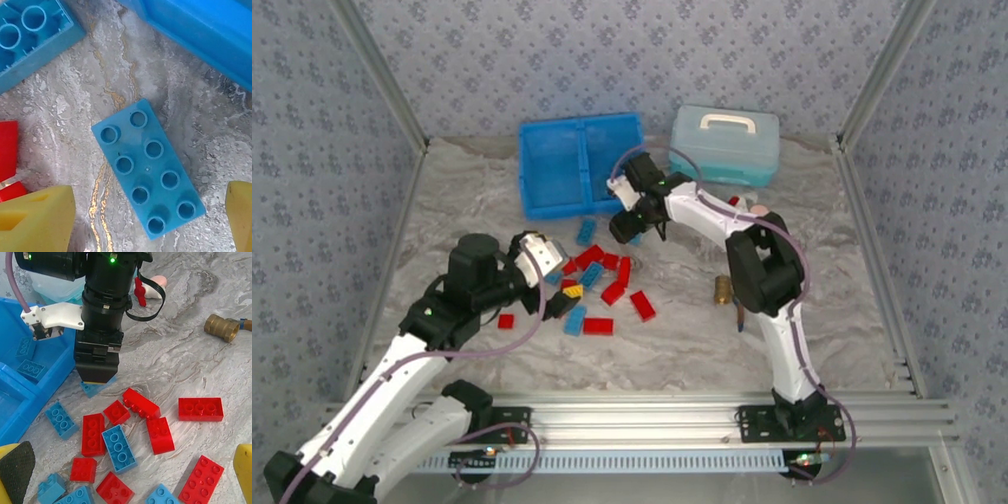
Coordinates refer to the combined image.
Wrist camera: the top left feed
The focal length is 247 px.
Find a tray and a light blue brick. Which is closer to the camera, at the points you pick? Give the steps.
Tray: pixel (228, 44), depth: about 8.6 cm
Light blue brick: pixel (147, 176), depth: about 12.0 cm
Comparison: 8.6 < 12.0
Closer: tray
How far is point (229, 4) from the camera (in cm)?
8.1
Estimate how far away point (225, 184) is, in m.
0.14
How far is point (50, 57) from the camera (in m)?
0.14
